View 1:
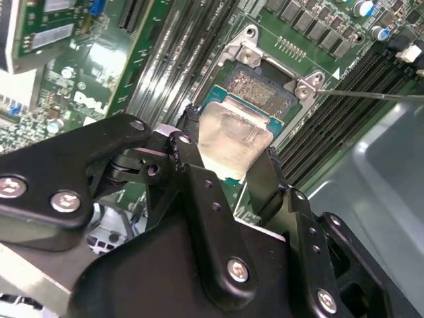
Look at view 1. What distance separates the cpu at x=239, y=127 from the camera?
142 mm.
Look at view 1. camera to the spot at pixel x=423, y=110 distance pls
175 mm.
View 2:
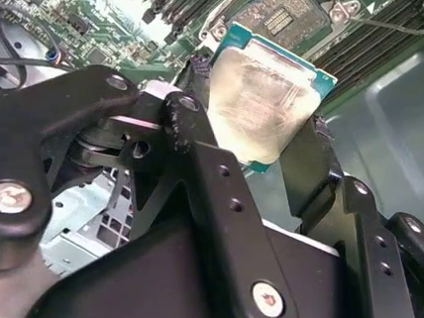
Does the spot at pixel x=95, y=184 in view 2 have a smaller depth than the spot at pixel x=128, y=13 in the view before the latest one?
No.
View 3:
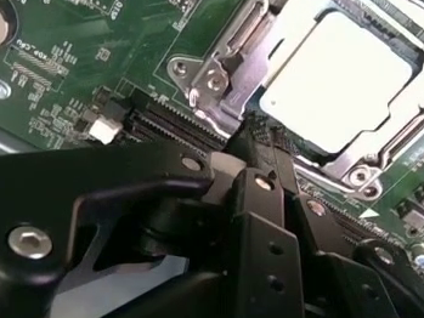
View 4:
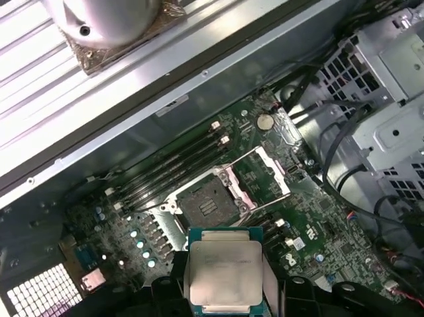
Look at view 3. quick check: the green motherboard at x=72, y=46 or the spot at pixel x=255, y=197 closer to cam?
The spot at pixel x=255, y=197.
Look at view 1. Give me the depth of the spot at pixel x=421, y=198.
151 mm.
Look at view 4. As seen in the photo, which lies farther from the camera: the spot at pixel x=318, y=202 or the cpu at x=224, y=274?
The spot at pixel x=318, y=202.
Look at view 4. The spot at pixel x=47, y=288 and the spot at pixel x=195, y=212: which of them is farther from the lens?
The spot at pixel x=195, y=212.
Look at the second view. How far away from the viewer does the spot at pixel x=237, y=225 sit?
74 mm.
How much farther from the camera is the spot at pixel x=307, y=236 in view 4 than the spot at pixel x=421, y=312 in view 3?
215 mm.
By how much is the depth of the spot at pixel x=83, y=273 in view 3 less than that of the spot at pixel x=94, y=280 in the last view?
194 mm.
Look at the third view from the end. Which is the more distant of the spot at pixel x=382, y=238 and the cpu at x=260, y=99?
The cpu at x=260, y=99.
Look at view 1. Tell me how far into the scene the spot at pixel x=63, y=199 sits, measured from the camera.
60 mm.
